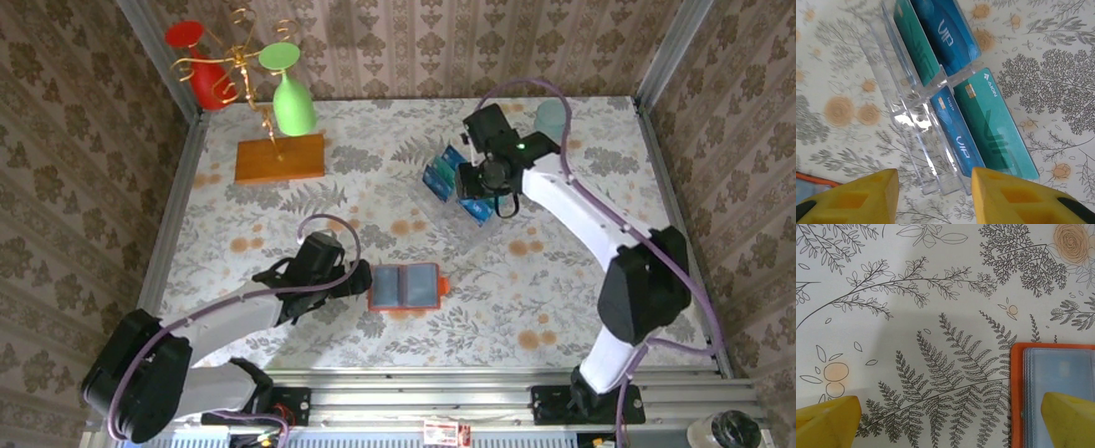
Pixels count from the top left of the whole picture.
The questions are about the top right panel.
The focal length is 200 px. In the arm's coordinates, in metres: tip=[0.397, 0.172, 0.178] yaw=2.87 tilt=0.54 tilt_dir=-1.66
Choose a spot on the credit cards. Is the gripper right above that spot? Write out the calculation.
Credit cards: at (944, 29)
Going straight down, the gripper lands at: (945, 146)
Offset right in the image: about 0.003 m
Offset up in the image: about 0.101 m
Image right, in the arm's axes = (cos(yaw), sin(yaw)) = (cos(2.87), sin(2.87)) = (-0.963, 0.268)
Image up, in the arm's axes = (-sin(yaw), cos(yaw)) = (-0.268, -0.963)
Move = offset right * image right + offset up * image up = 0.003 * (-0.963, 0.268) + 0.101 * (-0.268, -0.963) = (-0.030, -0.096) m
Target = tip + move = (0.397, 0.172) + (-0.030, -0.096) = (0.367, 0.076) m
Distance to move = sqrt((-0.030)^2 + (-0.096)^2) = 0.101 m
Lined up (within 0.02 m)? 0.101 >= 0.02, so no
